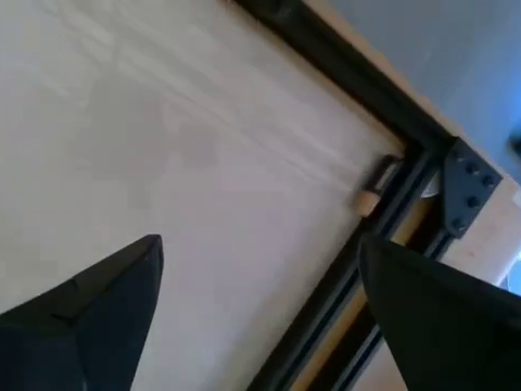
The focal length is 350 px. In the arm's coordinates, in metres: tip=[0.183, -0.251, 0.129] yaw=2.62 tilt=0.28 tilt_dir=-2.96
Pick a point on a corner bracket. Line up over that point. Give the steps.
Corner bracket: at (466, 190)
Spot straight below the gripper: (204, 187)
Error right in the picture ≈ 0.212 m
Error up in the picture ≈ -0.009 m
Picture right, in the arm's axes = (cos(yaw), sin(yaw)) = (cos(2.62), sin(2.62)) = (-0.867, 0.498)
Picture up, in the arm's axes = (-sin(yaw), cos(yaw)) = (-0.498, -0.867)
Move = error right × picture right + error up × picture up = 0.212 × (-0.867, 0.498) + (-0.009) × (-0.498, -0.867) = (-0.179, 0.113) m
New position = tip + move = (0.183, -0.251) + (-0.179, 0.113) = (0.004, -0.138) m
Distance to move = √((-0.179)² + 0.113²) = 0.212 m
Lined up to begin with (within 0.02 m)? 0.212 ≥ 0.02, so no
